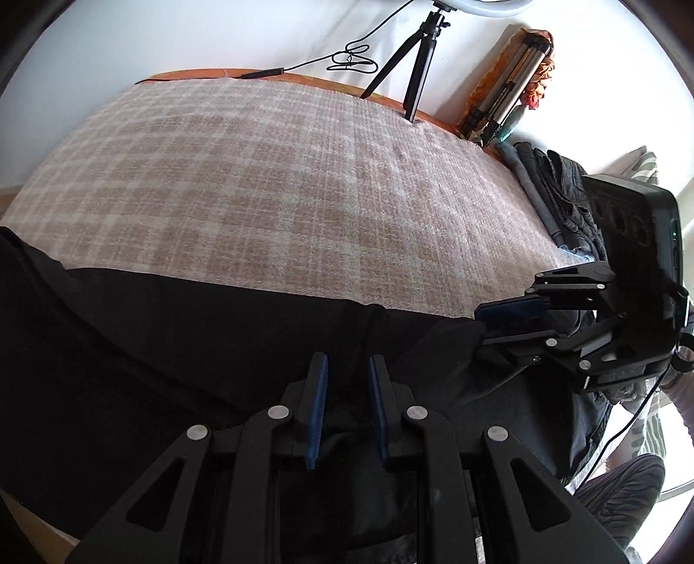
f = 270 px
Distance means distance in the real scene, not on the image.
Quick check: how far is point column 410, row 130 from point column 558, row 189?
31.1 cm.
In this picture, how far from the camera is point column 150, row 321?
11.4 cm.
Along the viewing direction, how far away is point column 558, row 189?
35.5 cm.
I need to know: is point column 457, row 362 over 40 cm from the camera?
No.
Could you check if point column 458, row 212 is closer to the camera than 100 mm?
No.
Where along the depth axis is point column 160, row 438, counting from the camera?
8.9 cm.
